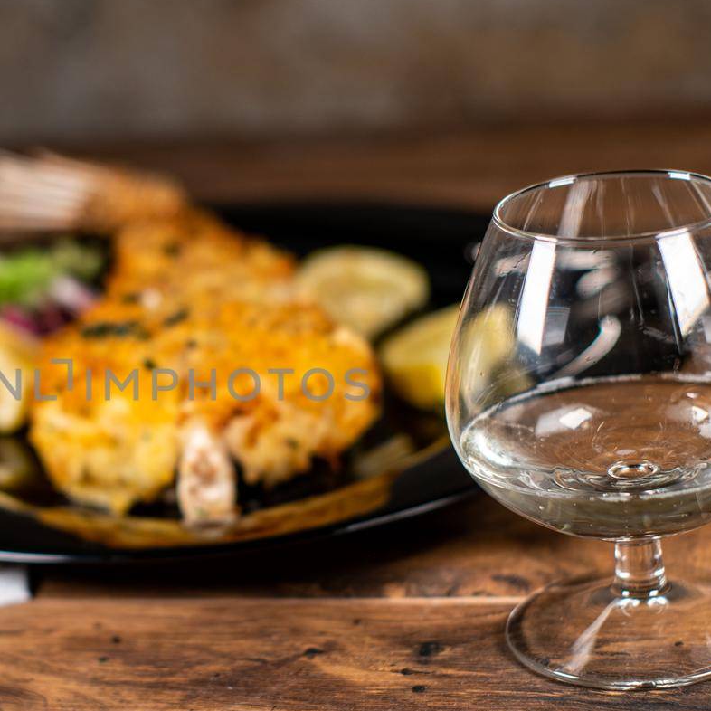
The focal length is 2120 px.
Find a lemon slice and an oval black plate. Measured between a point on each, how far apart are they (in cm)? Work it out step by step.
Lemon slice: at (364, 286), depth ≈ 88.0 cm
Oval black plate: at (61, 538), depth ≈ 68.5 cm
Difference in the image plane ≈ 14.7 cm
Depth difference = 88.0 - 68.5 = 19.5 cm
Total distance = √(difference in the image plane² + depth difference²) = √(14.7² + 19.5²) = 24.4 cm
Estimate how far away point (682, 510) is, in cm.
59.1
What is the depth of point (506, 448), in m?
0.619
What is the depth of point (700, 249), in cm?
58.0
